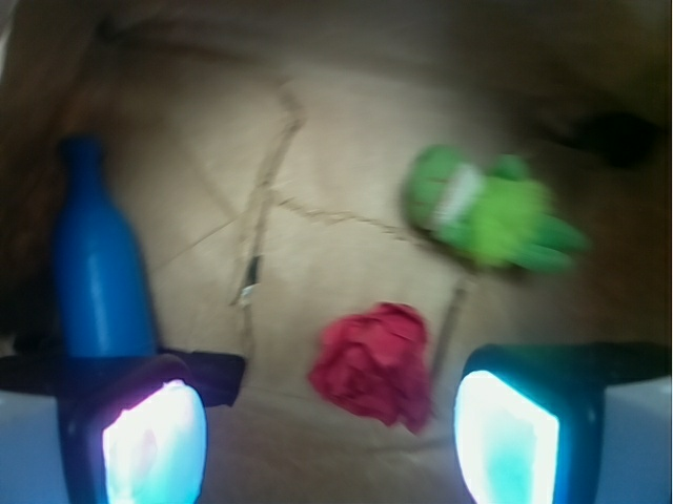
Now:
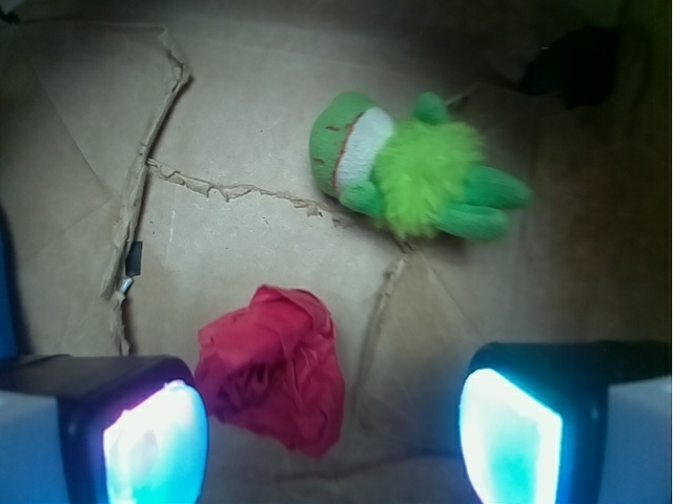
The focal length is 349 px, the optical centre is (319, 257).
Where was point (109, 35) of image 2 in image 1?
[229, 74]
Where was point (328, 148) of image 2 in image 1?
[430, 195]
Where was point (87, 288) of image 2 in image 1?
[213, 293]
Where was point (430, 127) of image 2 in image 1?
[512, 184]
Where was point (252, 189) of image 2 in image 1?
[350, 216]
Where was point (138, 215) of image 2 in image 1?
[258, 235]
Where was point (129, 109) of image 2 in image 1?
[249, 143]
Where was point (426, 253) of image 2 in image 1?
[493, 277]
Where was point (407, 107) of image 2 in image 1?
[481, 153]
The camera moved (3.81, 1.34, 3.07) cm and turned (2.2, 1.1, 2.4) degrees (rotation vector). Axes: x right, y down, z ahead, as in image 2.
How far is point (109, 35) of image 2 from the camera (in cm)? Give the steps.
Match in image 1: (229, 74)
Lens distortion: too large to triangulate
Depth by eye ≈ 13.7 cm
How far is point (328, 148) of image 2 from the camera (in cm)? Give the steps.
Match in image 1: (430, 195)
Lens distortion: small
Without the rotation = (430, 195) rotated by (-2.2, -1.1, -2.4) degrees = (420, 205)
Parallax in x = 420 − 328 = 92 px
Pixels from centre = 420 − 319 = 101 px
Depth = (focal length × move right − pixels from centre × move ahead) / parallax = (349 × 3.81 − 101 × 3.07) / 92 = (1329.69 − 310.07) / 92 = 1019.62 / 92 = 11.1 cm
